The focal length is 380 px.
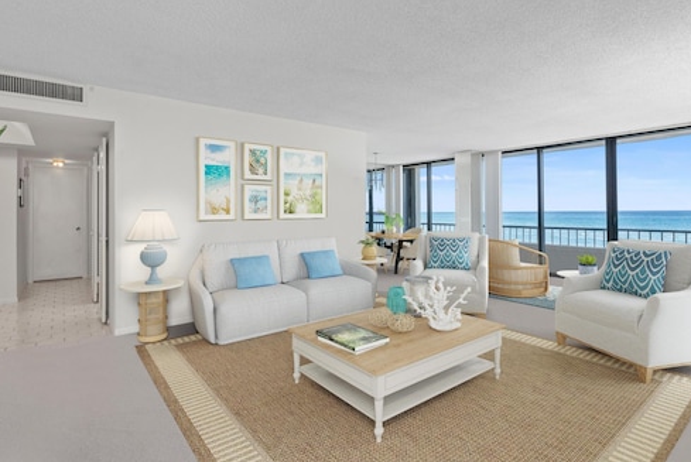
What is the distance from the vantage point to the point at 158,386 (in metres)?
2.74

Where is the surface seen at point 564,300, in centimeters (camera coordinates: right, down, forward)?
(195, 61, 339)

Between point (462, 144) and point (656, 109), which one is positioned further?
point (462, 144)

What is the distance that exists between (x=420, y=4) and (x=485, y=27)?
565 mm

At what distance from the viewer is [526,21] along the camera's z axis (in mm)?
2418

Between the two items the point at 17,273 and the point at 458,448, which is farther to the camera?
the point at 17,273

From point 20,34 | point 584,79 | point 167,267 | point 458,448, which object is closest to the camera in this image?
point 458,448

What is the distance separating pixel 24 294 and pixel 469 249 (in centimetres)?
653

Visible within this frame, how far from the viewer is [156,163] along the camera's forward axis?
159 inches

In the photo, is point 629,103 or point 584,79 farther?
point 629,103

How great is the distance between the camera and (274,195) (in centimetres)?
485

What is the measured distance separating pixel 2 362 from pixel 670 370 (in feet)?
17.2

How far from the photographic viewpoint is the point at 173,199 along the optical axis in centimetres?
415

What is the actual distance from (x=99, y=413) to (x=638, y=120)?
6.65 m

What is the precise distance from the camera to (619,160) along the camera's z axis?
6.03m

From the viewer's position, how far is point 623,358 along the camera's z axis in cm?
287

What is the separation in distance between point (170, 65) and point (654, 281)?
4361 millimetres

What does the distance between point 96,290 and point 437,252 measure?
4563mm

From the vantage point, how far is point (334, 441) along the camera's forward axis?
2.05m

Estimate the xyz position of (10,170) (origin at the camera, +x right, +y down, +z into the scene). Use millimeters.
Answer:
(-4697, -862, 5396)

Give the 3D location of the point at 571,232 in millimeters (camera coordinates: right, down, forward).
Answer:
(5096, 20, 8512)

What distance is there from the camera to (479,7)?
225 cm

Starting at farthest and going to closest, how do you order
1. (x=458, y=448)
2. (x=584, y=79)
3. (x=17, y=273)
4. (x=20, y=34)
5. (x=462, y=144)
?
(x=462, y=144) → (x=17, y=273) → (x=584, y=79) → (x=20, y=34) → (x=458, y=448)
